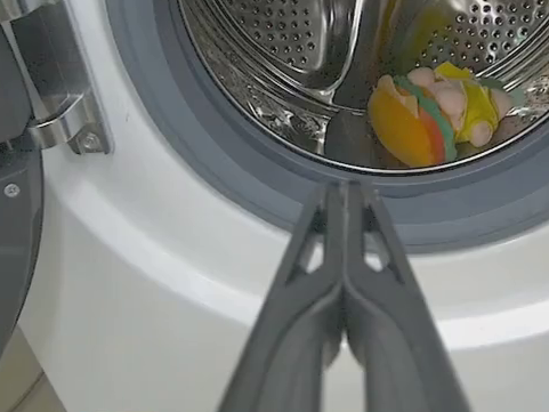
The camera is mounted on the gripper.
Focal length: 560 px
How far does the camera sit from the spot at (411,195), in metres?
0.427 metres.

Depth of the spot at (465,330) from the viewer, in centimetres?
42.1 centimetres.

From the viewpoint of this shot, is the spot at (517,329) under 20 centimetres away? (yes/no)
No.

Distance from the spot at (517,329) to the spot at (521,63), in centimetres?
41.1 centimetres.

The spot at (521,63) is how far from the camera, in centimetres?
67.7 centimetres.

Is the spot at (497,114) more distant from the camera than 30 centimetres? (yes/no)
Yes.

